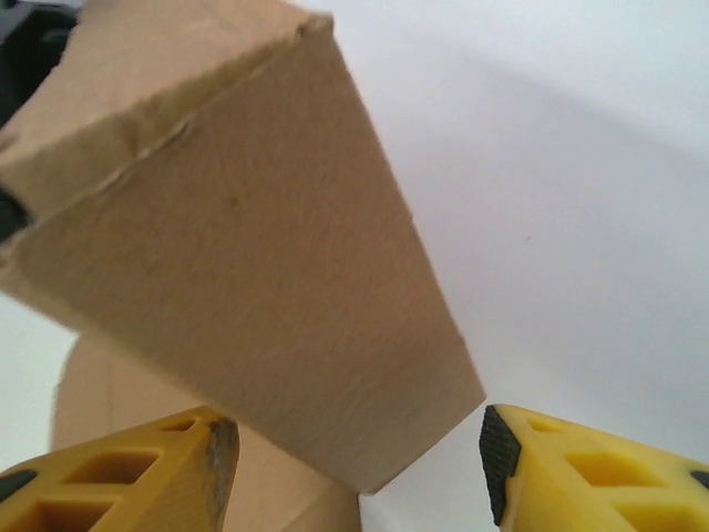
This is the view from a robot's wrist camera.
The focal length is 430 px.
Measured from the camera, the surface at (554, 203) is 0.279 m away.
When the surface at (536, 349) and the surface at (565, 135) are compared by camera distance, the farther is the surface at (565, 135).
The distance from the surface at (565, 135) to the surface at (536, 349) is 0.155 m.
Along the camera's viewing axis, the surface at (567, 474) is 0.064 m out.
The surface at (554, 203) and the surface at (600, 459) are 0.236 m apart.
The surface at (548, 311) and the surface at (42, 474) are 0.245 m apart.
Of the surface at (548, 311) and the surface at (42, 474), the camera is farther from the surface at (548, 311).
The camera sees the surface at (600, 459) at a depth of 0.071 m.
